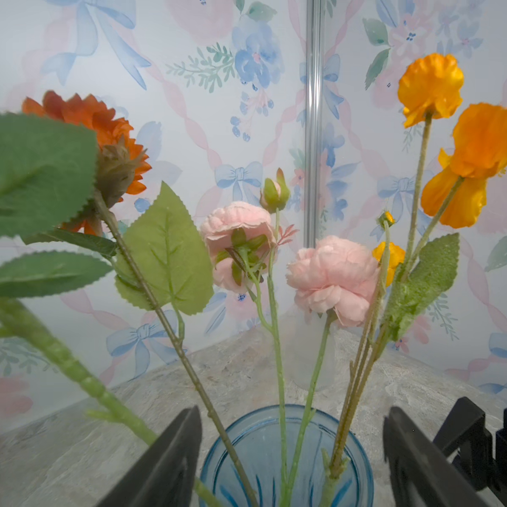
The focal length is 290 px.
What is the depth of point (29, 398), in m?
0.50
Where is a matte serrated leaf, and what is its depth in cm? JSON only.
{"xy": [10, 165], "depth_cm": 7.6}
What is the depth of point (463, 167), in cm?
16.0
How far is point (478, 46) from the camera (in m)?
0.54
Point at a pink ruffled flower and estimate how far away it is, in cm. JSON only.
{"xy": [333, 270], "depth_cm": 19.5}
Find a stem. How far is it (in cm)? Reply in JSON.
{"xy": [129, 258], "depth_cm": 19.4}
